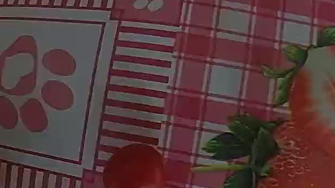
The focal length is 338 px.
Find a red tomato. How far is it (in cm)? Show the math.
Pixel: (134, 172)
Endpoints: (102, 173), (166, 173)
Size in pixels = 166 - 102 = 64 px
Physical size ≈ 2.4 cm
Distance = focal length · physical size / size in pixels = 338 · 2.4 / 64 = 12.7 cm
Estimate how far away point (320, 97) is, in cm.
12.7
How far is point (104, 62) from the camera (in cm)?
13.8
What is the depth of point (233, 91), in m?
0.132
